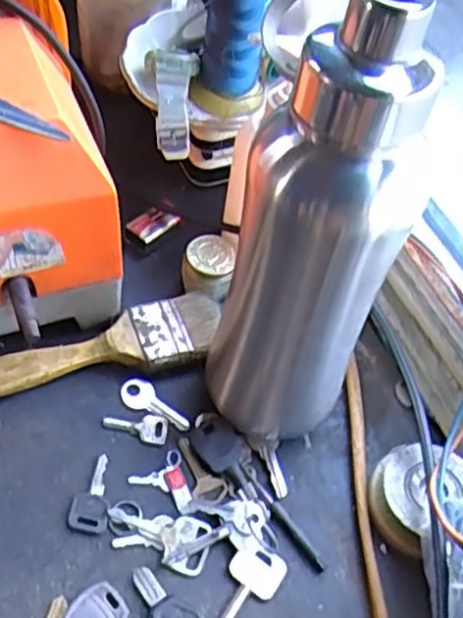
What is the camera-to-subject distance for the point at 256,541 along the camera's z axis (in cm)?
39.6

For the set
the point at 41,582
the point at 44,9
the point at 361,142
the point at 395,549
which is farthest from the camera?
the point at 44,9

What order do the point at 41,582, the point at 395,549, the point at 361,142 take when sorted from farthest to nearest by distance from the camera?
the point at 395,549 > the point at 41,582 > the point at 361,142

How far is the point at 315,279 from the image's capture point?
0.33 meters

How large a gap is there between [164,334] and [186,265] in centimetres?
5.4

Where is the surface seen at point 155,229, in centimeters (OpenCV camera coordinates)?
(-5.7, -5.9, 50.5)

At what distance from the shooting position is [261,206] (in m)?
0.32

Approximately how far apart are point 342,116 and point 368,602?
0.26 metres

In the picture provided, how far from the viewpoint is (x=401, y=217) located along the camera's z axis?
30.1 centimetres

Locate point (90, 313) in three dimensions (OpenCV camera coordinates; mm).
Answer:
(-91, 3, 438)

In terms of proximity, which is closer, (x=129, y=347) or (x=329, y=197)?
(x=329, y=197)

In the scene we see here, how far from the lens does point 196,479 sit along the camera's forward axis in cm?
41.5

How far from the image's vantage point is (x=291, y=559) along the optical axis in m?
0.40

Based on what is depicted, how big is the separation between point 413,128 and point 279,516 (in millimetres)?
238

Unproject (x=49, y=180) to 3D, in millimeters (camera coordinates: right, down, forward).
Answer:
(-100, -70, 367)

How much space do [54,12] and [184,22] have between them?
11.1 cm

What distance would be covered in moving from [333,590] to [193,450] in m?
0.11

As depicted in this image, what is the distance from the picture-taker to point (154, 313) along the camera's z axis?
45.8 cm

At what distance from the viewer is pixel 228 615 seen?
1.223 feet

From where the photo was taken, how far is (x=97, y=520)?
388 millimetres

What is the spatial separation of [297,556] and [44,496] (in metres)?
0.15

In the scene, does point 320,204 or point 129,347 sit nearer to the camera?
point 320,204

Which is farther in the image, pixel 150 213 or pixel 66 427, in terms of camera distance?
pixel 150 213
